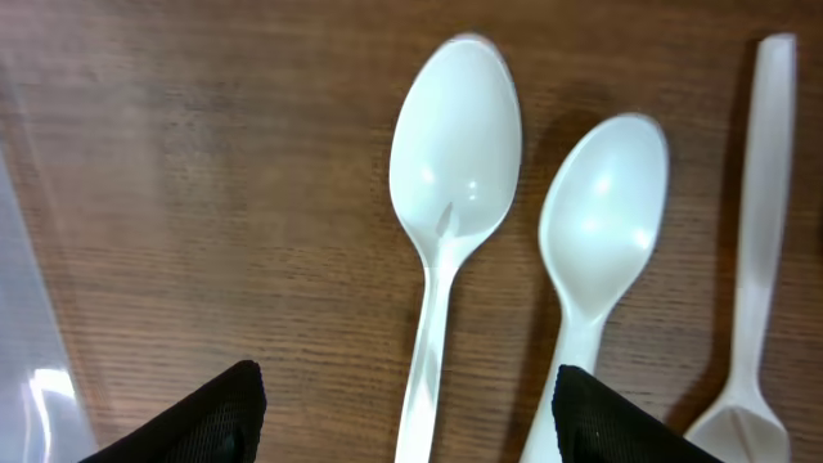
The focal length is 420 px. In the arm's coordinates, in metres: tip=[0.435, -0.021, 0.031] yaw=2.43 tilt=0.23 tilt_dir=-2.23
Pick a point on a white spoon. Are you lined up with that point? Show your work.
White spoon: at (738, 431)
Going straight down, the gripper lands at: (409, 312)
Error right in the image: about 0.107 m
Error up in the image: about -0.037 m
Image right, in the arm's axes = (cos(yaw), sin(yaw)) = (cos(2.43), sin(2.43)) = (-0.757, 0.653)
Image up, in the arm's axes = (-sin(yaw), cos(yaw)) = (-0.653, -0.757)
Move = error right * image right + error up * image up = 0.107 * (-0.757, 0.653) + (-0.037) * (-0.653, -0.757) = (-0.057, 0.098) m
Target = tip + move = (0.435, -0.021) + (-0.057, 0.098) = (0.378, 0.077) m
Distance to move = sqrt((-0.057)^2 + 0.098^2) = 0.113 m
Lined up (within 0.02 m)? 0.113 >= 0.02, so no
